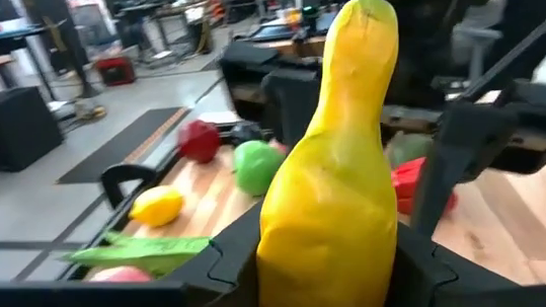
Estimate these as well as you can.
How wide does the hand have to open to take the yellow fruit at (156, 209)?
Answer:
5.9 cm
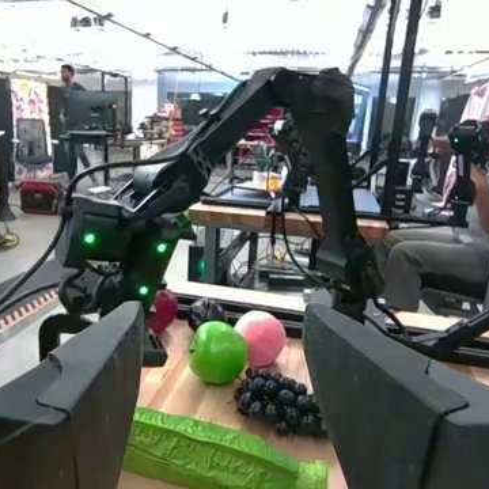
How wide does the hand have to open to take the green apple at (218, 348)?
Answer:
7.5 cm
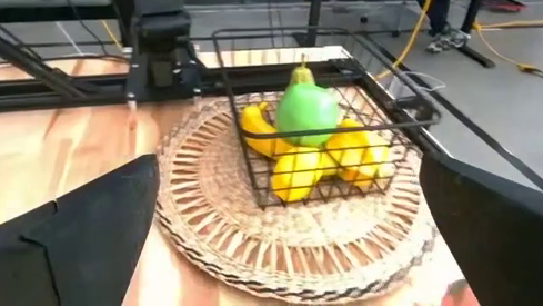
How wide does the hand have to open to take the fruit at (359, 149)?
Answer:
6.1 cm
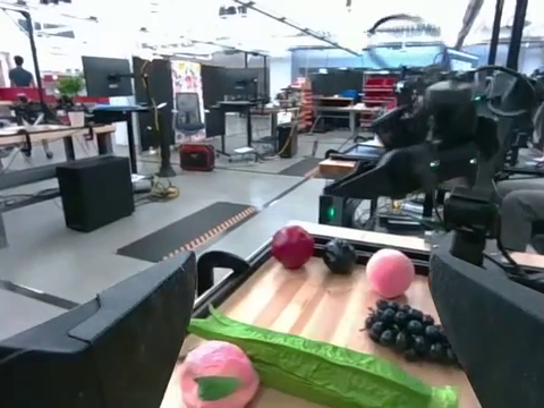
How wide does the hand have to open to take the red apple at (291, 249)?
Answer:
7.9 cm
